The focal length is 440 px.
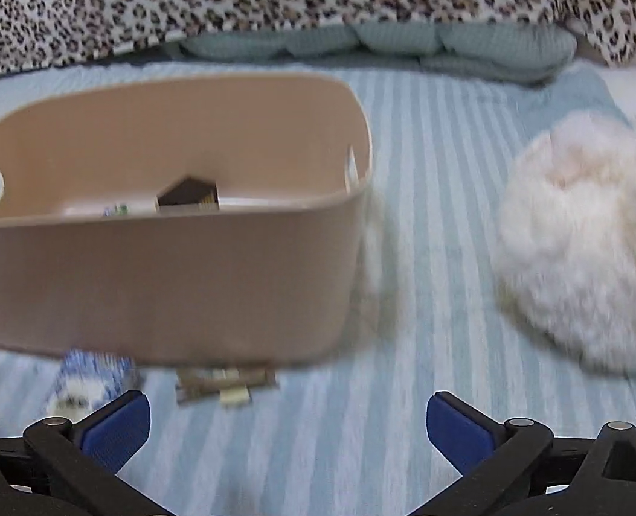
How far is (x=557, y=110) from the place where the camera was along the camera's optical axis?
57.8cm

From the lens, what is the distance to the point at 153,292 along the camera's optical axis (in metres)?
0.207

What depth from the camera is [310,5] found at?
2.031ft

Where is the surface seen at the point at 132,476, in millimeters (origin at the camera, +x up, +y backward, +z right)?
(-114, -203, -97)

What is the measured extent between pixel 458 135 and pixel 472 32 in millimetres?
255

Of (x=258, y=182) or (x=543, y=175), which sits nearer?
(x=543, y=175)

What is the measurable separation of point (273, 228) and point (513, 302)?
0.200 m

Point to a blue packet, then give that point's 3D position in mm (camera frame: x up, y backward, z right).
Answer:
[89, 382], at (-68, -222, -127)

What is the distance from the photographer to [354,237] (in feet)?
0.690

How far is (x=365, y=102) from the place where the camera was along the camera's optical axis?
563 mm

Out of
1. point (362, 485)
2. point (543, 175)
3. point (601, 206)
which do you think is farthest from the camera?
point (543, 175)

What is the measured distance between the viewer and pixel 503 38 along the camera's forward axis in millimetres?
612

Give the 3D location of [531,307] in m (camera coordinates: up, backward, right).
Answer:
(-0.028, -0.252, 0.130)

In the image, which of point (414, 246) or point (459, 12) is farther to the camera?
point (459, 12)

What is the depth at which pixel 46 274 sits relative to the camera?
19.4 cm

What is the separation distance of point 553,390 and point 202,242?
0.225m

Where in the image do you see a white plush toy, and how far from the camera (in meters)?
(612,249), 0.233 meters

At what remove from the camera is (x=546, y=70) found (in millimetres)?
665

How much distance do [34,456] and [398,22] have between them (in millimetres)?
730
